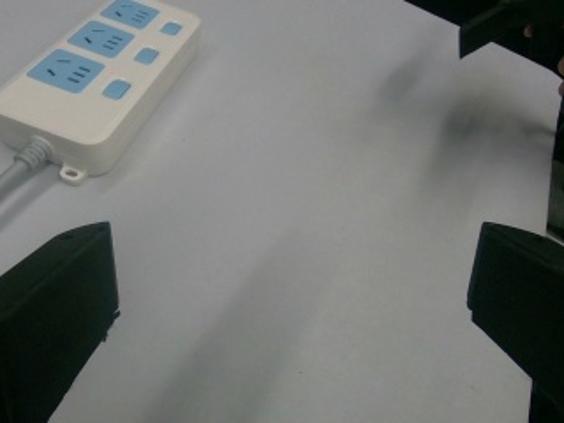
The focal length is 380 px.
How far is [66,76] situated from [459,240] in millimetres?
282

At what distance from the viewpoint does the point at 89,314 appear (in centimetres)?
7.6

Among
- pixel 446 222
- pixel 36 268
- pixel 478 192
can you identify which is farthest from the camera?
pixel 478 192

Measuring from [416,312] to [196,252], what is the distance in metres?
0.135

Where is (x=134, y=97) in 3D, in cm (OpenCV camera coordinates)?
(-9.2, -7.1, 23.3)

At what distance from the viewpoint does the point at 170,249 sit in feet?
0.697

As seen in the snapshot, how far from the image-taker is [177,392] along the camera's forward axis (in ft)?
0.564

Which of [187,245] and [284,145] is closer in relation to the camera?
[187,245]

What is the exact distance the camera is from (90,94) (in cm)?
22.4

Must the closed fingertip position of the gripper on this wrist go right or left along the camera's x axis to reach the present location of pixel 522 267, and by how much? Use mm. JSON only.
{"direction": "right", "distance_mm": 45}

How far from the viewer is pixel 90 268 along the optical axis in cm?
7.6

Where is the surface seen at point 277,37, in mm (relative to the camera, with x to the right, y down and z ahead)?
(-5, -168, 370)

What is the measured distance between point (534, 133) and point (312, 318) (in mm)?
323

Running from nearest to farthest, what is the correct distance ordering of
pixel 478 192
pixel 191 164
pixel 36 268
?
pixel 36 268 < pixel 191 164 < pixel 478 192

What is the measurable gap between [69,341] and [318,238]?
186mm

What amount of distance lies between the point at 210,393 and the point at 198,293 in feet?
0.165

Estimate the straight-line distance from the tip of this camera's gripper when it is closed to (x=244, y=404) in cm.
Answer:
10.6

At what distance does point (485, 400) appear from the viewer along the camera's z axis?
0.694 ft

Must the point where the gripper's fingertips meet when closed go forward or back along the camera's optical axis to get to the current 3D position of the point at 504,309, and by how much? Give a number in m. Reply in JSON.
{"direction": "back", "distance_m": 0.032}

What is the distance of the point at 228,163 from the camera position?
26.1 cm

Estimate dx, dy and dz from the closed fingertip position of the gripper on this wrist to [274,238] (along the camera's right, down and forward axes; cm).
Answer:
(-0.7, 0.9, 12.2)

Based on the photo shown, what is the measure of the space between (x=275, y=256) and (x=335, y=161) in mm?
100

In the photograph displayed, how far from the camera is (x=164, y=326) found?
0.615 feet

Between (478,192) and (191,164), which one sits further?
(478,192)

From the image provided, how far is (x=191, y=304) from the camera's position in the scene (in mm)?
198

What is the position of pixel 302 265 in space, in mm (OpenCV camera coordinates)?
(12, 32, 231)
